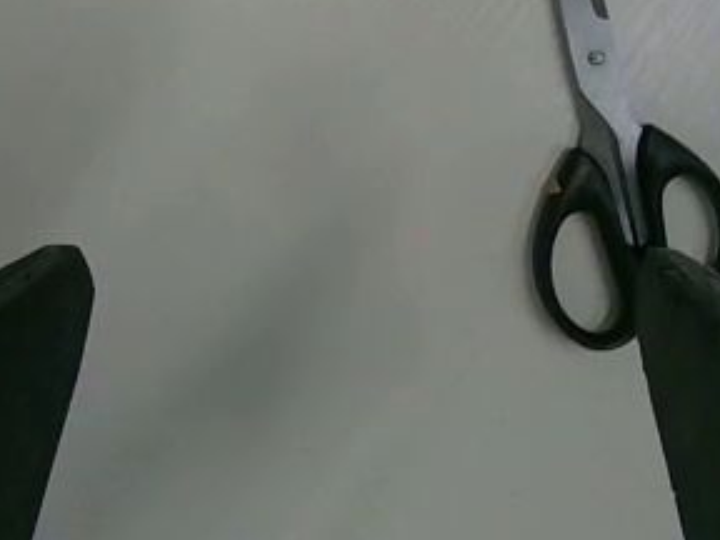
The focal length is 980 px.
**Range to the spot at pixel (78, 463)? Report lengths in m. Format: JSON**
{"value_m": 0.278}

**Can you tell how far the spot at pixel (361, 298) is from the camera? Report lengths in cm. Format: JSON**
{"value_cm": 27.9}

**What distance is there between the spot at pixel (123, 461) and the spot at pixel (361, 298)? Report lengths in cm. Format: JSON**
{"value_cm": 8.0}

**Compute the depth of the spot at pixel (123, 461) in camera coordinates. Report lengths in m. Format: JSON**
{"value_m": 0.281}

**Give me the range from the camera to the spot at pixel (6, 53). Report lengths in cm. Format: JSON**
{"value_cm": 23.8}

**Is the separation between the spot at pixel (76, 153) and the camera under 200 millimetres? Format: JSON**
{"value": false}

